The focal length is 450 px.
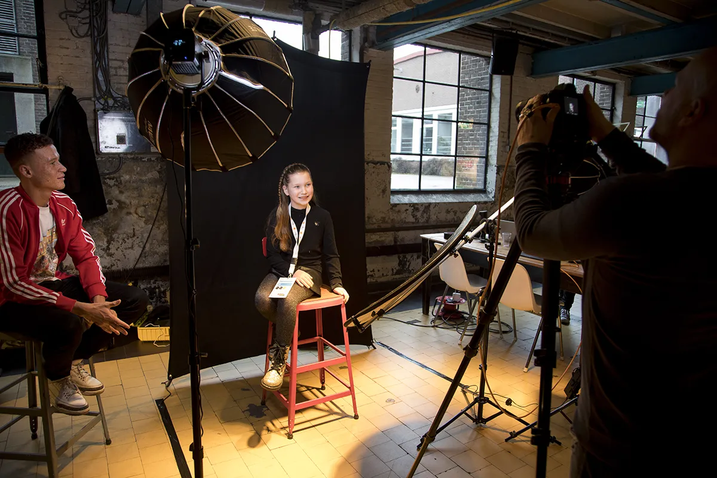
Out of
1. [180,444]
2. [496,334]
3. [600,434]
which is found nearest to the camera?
[600,434]

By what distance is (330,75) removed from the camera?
3.27 metres

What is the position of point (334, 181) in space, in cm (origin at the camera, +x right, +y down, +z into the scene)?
(-18, -43, 338)

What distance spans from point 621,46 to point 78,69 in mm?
5281

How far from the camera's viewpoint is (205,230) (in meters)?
2.99

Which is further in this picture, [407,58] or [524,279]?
[407,58]

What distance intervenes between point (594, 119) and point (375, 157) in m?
3.97

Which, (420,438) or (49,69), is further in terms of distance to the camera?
(49,69)

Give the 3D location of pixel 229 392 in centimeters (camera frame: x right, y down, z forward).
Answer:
(-83, 99, 292)

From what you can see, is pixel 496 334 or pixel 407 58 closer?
pixel 496 334

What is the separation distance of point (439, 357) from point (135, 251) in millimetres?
2683

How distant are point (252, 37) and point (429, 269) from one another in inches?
46.3

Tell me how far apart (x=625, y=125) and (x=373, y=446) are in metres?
7.11

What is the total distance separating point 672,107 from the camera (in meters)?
0.84

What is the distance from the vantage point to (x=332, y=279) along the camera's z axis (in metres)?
2.89

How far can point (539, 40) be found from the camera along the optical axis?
19.4 feet

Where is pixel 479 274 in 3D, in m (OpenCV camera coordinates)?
(1.59, 0.47, 5.96)

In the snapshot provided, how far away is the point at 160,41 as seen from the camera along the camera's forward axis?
140 centimetres

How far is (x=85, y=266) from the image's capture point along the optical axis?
7.56 ft

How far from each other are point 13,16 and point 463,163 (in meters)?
4.84

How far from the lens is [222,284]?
3107 mm

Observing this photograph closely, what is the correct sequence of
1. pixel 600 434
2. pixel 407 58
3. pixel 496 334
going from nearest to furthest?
pixel 600 434
pixel 496 334
pixel 407 58

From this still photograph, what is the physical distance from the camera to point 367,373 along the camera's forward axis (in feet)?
10.6
